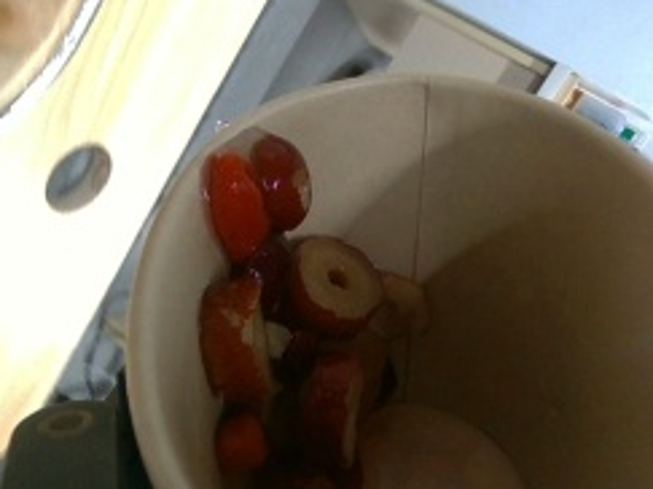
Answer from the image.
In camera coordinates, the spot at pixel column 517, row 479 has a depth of 13 cm.
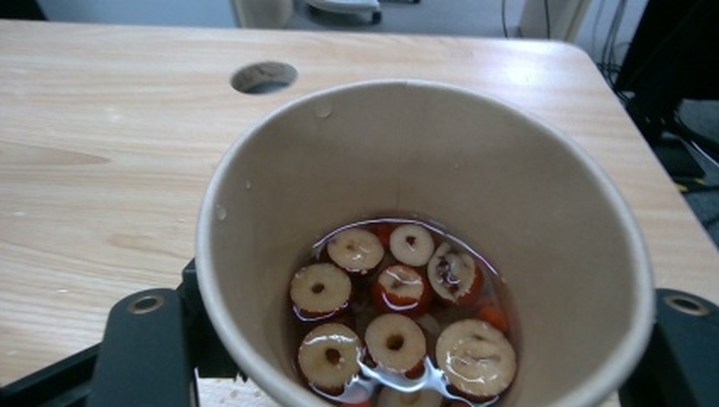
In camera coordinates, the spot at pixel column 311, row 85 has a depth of 27 cm.
